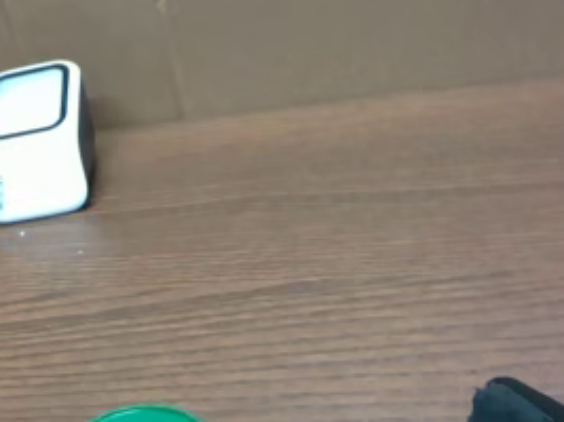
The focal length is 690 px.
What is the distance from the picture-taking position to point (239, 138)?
0.589 metres

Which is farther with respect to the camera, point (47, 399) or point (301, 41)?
point (301, 41)

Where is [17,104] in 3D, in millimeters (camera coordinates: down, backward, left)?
(-86, -524, 213)

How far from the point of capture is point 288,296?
402mm

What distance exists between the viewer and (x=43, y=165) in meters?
0.491

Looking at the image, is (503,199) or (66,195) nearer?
(503,199)

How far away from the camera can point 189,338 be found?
0.381m

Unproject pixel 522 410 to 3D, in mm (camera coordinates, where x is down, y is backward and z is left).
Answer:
(24, -91, -28)

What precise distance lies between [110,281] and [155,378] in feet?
0.320

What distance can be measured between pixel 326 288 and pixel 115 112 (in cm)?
33.6

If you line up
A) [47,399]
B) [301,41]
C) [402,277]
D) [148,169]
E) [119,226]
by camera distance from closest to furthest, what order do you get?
[47,399] < [402,277] < [119,226] < [148,169] < [301,41]

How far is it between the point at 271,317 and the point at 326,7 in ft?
0.997

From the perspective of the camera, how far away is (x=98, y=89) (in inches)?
25.05

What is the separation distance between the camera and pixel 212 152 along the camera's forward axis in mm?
573

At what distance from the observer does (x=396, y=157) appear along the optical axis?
523 mm

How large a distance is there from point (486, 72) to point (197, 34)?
24.5 centimetres

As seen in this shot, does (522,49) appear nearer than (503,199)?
No

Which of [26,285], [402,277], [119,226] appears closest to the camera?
[402,277]

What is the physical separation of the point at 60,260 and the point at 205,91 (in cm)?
23.8

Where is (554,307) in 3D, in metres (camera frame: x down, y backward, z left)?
(0.046, -0.372, -0.130)

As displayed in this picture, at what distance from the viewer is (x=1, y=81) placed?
1.792ft

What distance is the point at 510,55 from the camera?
1.959 feet

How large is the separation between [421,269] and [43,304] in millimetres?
229
